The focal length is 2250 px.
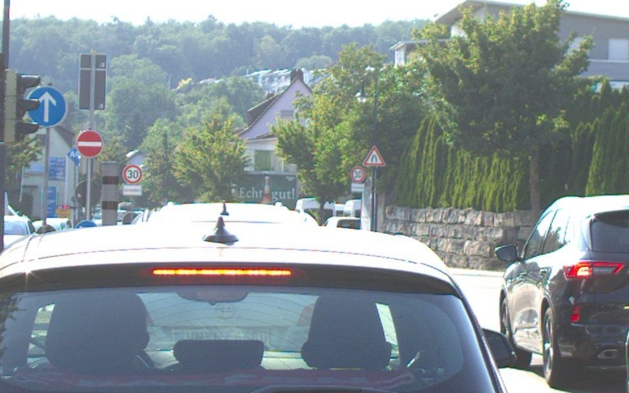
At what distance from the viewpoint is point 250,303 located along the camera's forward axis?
527 cm

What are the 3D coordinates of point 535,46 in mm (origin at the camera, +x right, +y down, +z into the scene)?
(5953, -4010, 61071)

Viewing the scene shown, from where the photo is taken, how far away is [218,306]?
5.08 metres

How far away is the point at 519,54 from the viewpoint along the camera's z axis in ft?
203

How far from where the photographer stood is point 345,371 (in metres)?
5.55

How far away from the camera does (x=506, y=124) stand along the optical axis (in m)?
61.6

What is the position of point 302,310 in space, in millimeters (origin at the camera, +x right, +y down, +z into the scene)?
(-28, 262, 5205)

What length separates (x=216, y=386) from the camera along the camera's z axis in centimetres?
538

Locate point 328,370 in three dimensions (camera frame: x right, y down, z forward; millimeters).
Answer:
(35, 426, 5524)

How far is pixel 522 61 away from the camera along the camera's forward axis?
61.7m

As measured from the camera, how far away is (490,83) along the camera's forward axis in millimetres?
61512

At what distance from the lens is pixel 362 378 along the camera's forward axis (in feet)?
18.2
